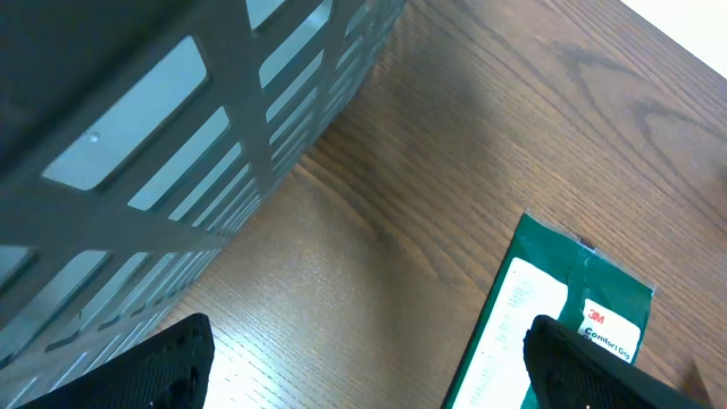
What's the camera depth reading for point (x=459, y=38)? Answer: 33.7 cm.
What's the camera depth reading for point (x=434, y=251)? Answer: 29.7 cm.
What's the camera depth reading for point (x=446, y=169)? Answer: 31.2 cm.
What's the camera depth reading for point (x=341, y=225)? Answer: 28.8 cm.
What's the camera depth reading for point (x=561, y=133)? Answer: 33.7 cm.
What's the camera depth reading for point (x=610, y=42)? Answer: 36.6 cm.
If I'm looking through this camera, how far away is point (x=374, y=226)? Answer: 29.2 cm.
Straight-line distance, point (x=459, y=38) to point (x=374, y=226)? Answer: 19.3 cm.
